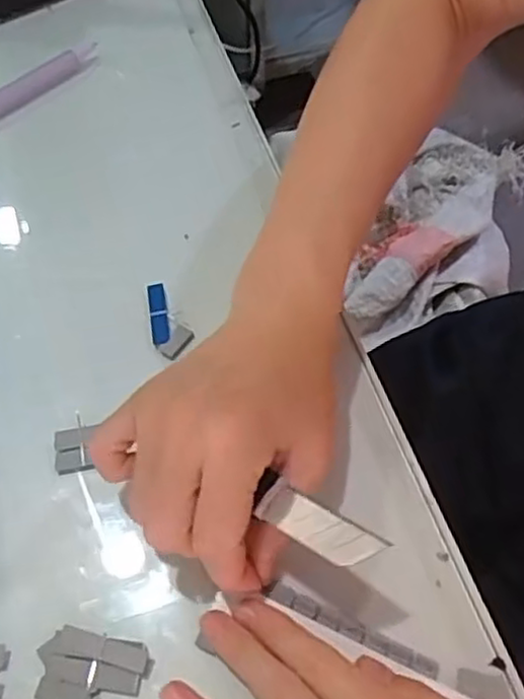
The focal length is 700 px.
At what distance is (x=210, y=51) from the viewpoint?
0.492m

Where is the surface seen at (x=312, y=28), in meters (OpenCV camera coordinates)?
(0.107, -0.692, 1.561)

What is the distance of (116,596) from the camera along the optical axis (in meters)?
0.305

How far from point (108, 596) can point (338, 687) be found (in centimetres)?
10.7

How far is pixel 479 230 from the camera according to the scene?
952mm

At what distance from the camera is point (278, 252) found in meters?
0.340

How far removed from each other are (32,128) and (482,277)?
0.673 metres

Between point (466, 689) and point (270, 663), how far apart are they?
0.080 m

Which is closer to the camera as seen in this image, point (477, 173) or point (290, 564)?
point (290, 564)

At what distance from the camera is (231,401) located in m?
0.276

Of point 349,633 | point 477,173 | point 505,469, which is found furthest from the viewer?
point 477,173

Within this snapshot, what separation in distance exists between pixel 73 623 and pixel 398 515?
155 millimetres

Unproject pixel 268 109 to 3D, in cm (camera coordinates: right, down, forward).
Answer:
(1.2, -56.5, 168.7)

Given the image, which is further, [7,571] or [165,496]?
[7,571]

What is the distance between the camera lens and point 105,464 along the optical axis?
29.7cm

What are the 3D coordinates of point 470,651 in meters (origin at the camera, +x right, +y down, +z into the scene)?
(0.087, 0.126, 0.295)

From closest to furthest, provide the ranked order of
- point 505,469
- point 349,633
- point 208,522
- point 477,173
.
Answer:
point 208,522 → point 349,633 → point 505,469 → point 477,173

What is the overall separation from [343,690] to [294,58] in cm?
154.5

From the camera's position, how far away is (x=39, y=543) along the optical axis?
322mm

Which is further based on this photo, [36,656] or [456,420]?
[456,420]

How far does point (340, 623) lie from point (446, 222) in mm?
731

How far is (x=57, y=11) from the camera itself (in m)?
0.519

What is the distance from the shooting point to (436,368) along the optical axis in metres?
0.513
